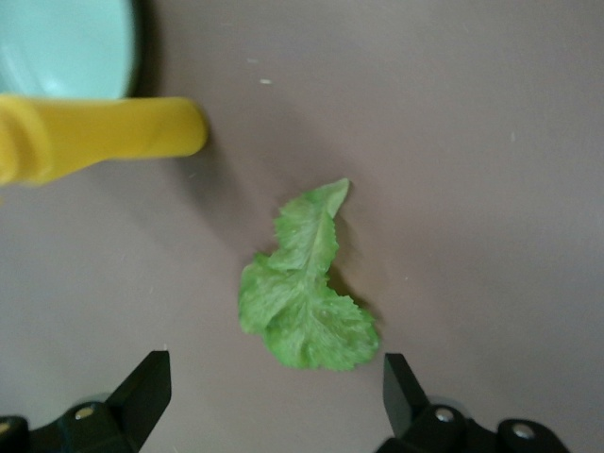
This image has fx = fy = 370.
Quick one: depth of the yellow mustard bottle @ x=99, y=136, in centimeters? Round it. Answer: The yellow mustard bottle @ x=99, y=136 sits about 21 cm away.
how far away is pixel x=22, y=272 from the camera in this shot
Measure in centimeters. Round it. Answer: Close to 46 cm.
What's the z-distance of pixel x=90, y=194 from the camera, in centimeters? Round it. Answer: That's 37 cm.
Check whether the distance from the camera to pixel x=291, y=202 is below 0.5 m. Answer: yep
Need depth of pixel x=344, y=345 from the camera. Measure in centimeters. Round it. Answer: Depth: 29 cm.
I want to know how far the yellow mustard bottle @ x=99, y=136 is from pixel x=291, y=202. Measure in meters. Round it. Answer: ~0.13 m
